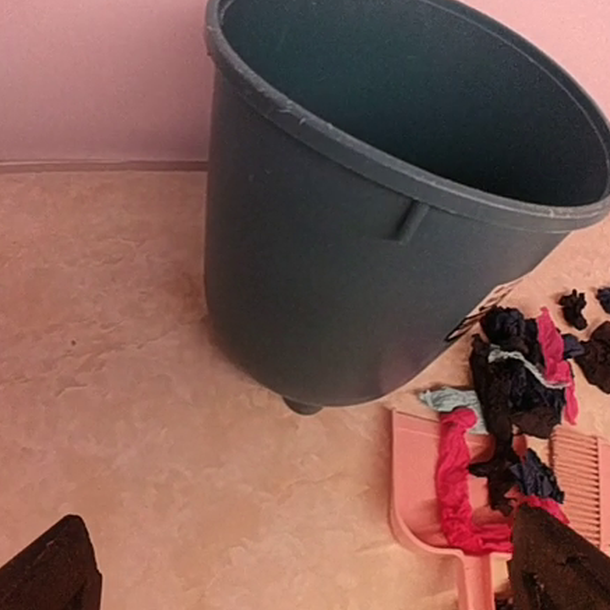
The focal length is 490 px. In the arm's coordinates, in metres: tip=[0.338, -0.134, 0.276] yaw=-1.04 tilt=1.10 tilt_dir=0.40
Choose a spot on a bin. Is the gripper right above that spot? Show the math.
Bin: pixel (366, 244)
Spot straight below the gripper: (215, 590)
Error right in the image ≈ 0.040 m
Error up in the image ≈ 0.125 m
Image right, in the arm's axes = (cos(yaw), sin(yaw)) = (cos(-1.04), sin(-1.04)) = (0.506, -0.862)
Image up, in the arm's axes = (-sin(yaw), cos(yaw)) = (0.862, 0.506)
Move = error right · image right + error up · image up = 0.040 · (0.506, -0.862) + 0.125 · (0.862, 0.506) = (0.128, 0.029) m
Target = tip + move = (0.338, -0.134) + (0.128, 0.029) = (0.466, -0.105) m
Distance to move = √(0.128² + 0.029²) = 0.131 m
Lined up (within 0.02 m)? 0.131 ≥ 0.02, so no
